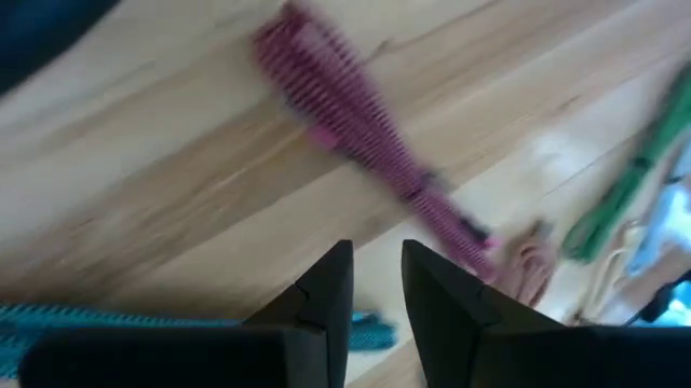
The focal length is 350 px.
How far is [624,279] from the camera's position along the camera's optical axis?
335 mm

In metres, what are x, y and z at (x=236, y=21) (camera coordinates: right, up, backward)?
(-0.032, 0.051, -0.101)

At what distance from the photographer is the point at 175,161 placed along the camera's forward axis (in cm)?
10.9

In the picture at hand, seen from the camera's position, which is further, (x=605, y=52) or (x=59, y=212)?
(x=605, y=52)

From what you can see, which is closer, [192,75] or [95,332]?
[95,332]

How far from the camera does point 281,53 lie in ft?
0.314

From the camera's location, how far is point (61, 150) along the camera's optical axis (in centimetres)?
9.5

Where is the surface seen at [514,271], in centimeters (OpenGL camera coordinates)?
(10.5, -4.7, -22.0)

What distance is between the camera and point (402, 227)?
0.168 m

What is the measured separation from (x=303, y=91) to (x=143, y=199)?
0.201 ft

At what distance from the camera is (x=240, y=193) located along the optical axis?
12.4cm

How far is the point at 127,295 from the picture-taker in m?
0.120

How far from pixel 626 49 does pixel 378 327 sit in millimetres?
201

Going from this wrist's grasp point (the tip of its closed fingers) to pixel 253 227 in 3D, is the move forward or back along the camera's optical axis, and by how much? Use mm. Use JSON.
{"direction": "forward", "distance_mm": 22}

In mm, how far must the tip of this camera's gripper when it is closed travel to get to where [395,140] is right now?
44

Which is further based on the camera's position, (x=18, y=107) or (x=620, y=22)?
(x=620, y=22)

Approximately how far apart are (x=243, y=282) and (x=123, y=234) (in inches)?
1.86

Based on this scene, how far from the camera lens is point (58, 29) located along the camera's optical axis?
3.34 inches

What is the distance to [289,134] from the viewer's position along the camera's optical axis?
0.123 m

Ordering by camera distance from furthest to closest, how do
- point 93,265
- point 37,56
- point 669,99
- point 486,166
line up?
point 669,99
point 486,166
point 93,265
point 37,56

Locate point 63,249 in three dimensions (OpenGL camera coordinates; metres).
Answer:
(-0.087, -0.016, -0.105)

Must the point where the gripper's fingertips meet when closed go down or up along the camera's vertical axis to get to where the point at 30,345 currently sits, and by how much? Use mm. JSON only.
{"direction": "down", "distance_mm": 26}

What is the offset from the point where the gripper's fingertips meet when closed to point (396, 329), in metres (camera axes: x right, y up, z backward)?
(0.018, -0.057, -0.091)

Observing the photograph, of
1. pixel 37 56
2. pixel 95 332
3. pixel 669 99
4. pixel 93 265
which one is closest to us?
pixel 95 332

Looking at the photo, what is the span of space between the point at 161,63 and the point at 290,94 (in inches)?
1.45

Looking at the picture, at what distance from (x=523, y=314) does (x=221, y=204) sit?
98 mm

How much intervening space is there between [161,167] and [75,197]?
0.081ft
